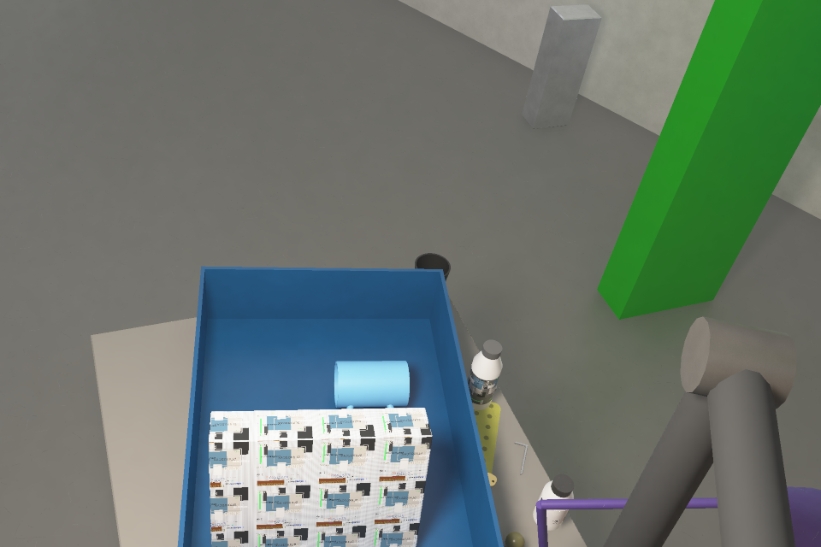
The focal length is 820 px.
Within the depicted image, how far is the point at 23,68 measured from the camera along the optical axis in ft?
10.568

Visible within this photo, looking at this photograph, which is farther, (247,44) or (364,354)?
(247,44)

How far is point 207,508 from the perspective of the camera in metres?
1.148

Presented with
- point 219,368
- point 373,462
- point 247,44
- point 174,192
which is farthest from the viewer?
point 247,44

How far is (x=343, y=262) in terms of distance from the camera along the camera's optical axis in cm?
266.3

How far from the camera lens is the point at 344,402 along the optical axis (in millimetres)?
1267

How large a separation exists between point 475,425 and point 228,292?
1.570ft

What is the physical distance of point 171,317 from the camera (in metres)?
2.396

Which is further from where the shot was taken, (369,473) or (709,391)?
(369,473)

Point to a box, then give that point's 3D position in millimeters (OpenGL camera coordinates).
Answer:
(318,477), at (-116, -258, -1038)

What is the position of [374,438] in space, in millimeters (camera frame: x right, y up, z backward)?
(-45, -204, -1019)

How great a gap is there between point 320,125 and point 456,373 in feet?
6.961

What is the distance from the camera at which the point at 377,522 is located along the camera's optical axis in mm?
1095

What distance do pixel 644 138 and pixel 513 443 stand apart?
8.087 ft

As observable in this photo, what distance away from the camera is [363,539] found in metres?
1.107

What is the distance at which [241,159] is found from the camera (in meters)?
2.988

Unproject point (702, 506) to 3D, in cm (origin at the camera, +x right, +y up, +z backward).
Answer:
(34.0, -27.1, -95.5)

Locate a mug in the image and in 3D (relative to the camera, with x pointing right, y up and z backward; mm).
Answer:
[371, 384], at (-60, -171, -1265)

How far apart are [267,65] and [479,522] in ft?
9.014
